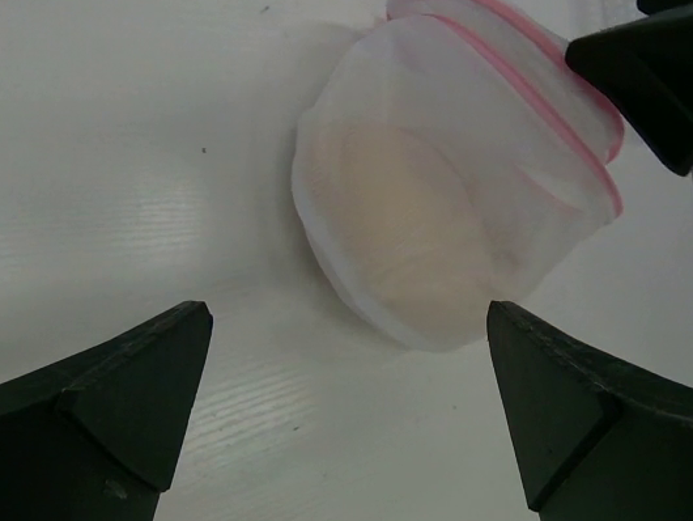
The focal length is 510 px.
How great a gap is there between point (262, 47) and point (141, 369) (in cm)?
23.6

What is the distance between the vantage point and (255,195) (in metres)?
0.287

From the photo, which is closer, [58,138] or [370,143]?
[58,138]

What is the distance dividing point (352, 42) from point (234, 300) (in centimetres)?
18.4

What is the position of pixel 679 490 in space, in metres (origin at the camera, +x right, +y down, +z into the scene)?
(0.040, 0.027, 0.059)

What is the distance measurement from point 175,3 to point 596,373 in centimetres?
27.3

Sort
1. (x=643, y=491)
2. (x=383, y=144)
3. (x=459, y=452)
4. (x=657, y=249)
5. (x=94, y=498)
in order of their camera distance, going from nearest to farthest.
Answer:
(x=643, y=491) < (x=94, y=498) < (x=383, y=144) < (x=459, y=452) < (x=657, y=249)

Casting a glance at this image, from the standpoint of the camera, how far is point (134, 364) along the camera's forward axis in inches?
4.12

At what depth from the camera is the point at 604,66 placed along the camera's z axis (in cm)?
21.6

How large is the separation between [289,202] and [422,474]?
0.202 meters

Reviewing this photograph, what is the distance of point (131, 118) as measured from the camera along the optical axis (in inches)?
9.97

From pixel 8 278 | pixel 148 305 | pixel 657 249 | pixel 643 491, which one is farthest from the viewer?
pixel 657 249

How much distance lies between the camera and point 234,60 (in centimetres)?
28.5

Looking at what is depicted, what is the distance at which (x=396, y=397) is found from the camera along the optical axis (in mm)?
335

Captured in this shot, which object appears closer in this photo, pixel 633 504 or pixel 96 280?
pixel 633 504

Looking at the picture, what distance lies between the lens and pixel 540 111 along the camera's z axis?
0.242m

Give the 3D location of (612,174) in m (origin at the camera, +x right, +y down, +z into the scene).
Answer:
(0.272, -0.087, 0.507)

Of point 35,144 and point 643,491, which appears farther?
point 35,144

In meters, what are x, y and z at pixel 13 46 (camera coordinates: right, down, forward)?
(-0.146, -0.094, 0.227)

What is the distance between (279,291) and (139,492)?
0.187 m

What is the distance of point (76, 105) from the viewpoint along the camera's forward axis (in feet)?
0.787

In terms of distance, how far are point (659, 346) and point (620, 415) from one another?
1.868 ft

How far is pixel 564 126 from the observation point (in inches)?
9.54
